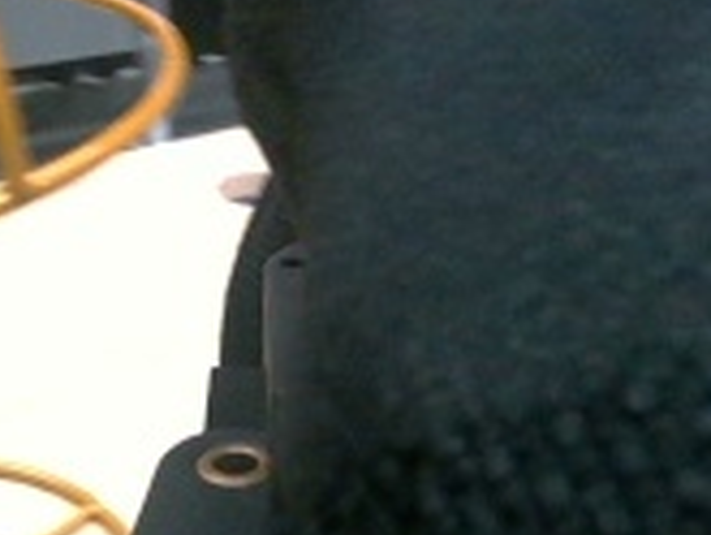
The spot at 79,84 is more remote from the camera than the spot at 40,217 by 68 inches.
Between the spot at 19,390 and the spot at 592,153, the one that lies farther from the camera is the spot at 19,390.
Looking through the camera, the spot at 183,528 is about 3 inches away.
The camera depth at the spot at 23,502 is 13 inches.
The spot at 23,502 lies at a distance from the spot at 19,390 of about 3 inches.
From the spot at 204,373 to the spot at 183,528 it is 13 inches.
Along the camera's viewing axis, the spot at 204,373 is 16 inches out.
